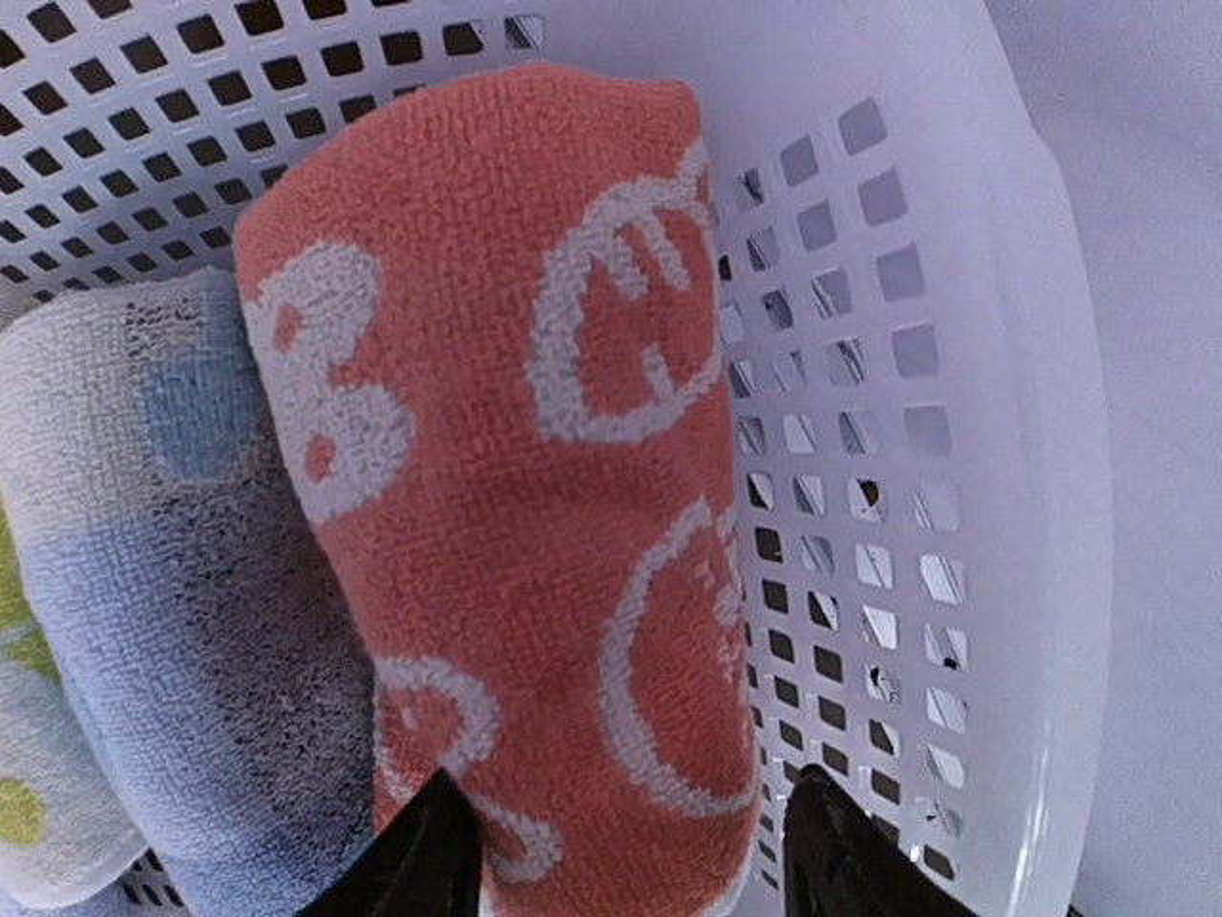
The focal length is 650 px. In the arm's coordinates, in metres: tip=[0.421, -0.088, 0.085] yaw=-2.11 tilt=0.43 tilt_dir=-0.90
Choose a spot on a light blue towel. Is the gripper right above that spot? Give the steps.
Light blue towel: pixel (184, 597)
Spot straight below the gripper: (631, 801)
Offset right in the picture ≈ -0.070 m
Offset up in the picture ≈ 0.034 m
Picture right, in the arm's axes = (cos(yaw), sin(yaw)) = (cos(-2.11), sin(-2.11)) = (-0.513, -0.858)
Picture up, in the arm's axes = (-sin(yaw), cos(yaw)) = (0.858, -0.513)
Move = offset right · picture right + offset up · picture up = -0.070 · (-0.513, -0.858) + 0.034 · (0.858, -0.513) = (0.065, 0.043) m
Goal = tip + move = (0.421, -0.088) + (0.065, 0.043) = (0.486, -0.045) m
Length of the move = √(0.065² + 0.043²) = 0.078 m
Lined up (within 0.02 m)? 0.078 ≥ 0.02, so no
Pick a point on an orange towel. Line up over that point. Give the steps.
Orange towel: pixel (478, 281)
Spot straight below the gripper: (631, 801)
Offset right in the picture ≈ -0.019 m
Offset up in the picture ≈ 0.076 m
Picture right, in the arm's axes = (cos(yaw), sin(yaw)) = (cos(-2.11), sin(-2.11)) = (-0.513, -0.858)
Picture up, in the arm's axes = (-sin(yaw), cos(yaw)) = (0.858, -0.513)
Move = offset right · picture right + offset up · picture up = -0.019 · (-0.513, -0.858) + 0.076 · (0.858, -0.513) = (0.075, -0.023) m
Goal = tip + move = (0.421, -0.088) + (0.075, -0.023) = (0.496, -0.111) m
Length of the move = √(0.075² + (-0.023)²) = 0.078 m
Lined up before moving (within 0.02 m)? 0.078 ≥ 0.02, so no
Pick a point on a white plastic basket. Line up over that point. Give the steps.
White plastic basket: pixel (909, 333)
Spot straight below the gripper: (631, 801)
Offset right in the picture ≈ 0.035 m
Offset up in the picture ≈ 0.070 m
Picture right, in the arm's axes = (cos(yaw), sin(yaw)) = (cos(-2.11), sin(-2.11)) = (-0.513, -0.858)
Picture up, in the arm's axes = (-sin(yaw), cos(yaw)) = (0.858, -0.513)
Move = offset right · picture right + offset up · picture up = 0.035 · (-0.513, -0.858) + 0.070 · (0.858, -0.513) = (0.042, -0.066) m
Goal = tip + move = (0.421, -0.088) + (0.042, -0.066) = (0.463, -0.154) m
Length of the move = √(0.042² + (-0.066)²) = 0.078 m
Lined up before moving (within 0.02 m)? 0.078 ≥ 0.02, so no
